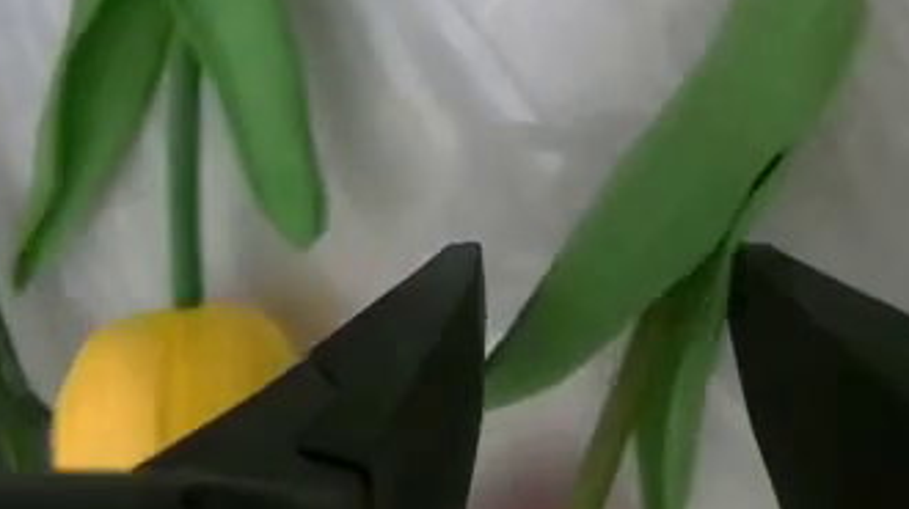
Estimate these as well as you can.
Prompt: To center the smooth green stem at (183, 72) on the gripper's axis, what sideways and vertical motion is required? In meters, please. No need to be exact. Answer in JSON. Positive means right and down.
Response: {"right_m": -0.06, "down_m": -0.02}

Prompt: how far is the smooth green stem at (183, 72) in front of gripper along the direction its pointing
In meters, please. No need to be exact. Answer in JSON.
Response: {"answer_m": 0.03}

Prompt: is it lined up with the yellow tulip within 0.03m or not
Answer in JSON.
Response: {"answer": false}

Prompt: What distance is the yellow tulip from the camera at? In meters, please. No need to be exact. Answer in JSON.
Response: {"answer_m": 0.12}

